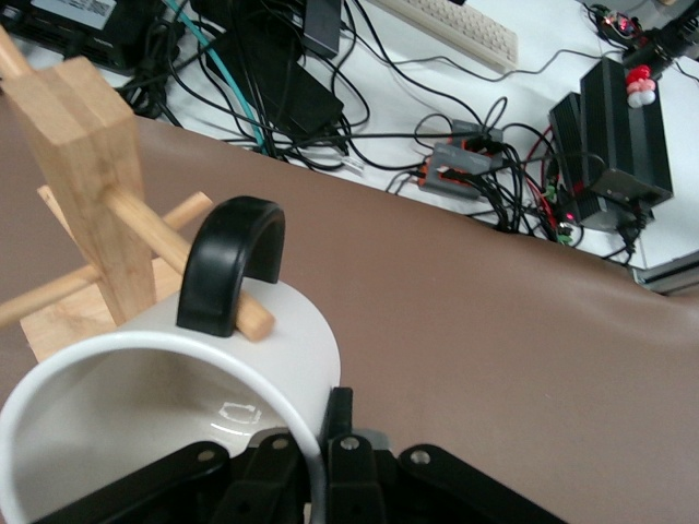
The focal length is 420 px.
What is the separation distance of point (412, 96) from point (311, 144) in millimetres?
222

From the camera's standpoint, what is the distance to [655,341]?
65.4cm

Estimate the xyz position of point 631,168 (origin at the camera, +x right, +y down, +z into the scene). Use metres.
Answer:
(0.416, -0.146, 0.627)

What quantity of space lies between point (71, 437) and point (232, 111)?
492mm

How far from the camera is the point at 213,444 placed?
0.114 metres

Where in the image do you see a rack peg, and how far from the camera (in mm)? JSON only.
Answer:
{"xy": [152, 227], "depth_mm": 141}

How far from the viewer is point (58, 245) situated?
423 mm

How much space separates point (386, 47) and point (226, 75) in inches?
12.32

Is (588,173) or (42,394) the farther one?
(588,173)

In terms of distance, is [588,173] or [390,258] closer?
[390,258]

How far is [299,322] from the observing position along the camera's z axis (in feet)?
0.503

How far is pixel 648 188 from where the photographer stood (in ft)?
2.082

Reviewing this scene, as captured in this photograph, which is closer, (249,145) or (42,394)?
(42,394)

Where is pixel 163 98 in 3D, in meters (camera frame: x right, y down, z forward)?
(-0.233, -0.206, 0.515)

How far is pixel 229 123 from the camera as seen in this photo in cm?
54.9

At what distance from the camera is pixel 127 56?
0.507 metres

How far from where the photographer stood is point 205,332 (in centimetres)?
11.4

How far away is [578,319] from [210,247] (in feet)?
2.076
